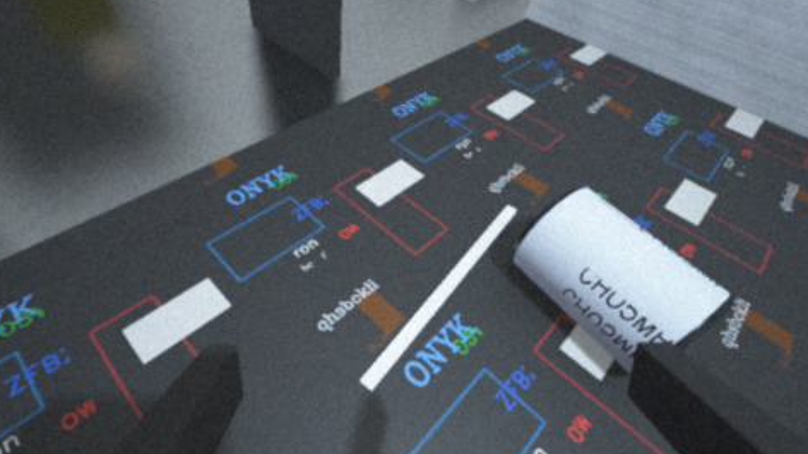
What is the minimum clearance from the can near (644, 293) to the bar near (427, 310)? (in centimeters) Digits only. 2.3
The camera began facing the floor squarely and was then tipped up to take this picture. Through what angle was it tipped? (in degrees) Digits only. 42
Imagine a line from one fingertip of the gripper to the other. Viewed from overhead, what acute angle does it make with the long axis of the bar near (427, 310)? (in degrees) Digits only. 52
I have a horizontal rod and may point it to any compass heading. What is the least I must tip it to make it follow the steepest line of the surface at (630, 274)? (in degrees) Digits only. 33
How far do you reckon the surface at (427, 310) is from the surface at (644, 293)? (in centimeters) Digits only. 13.1
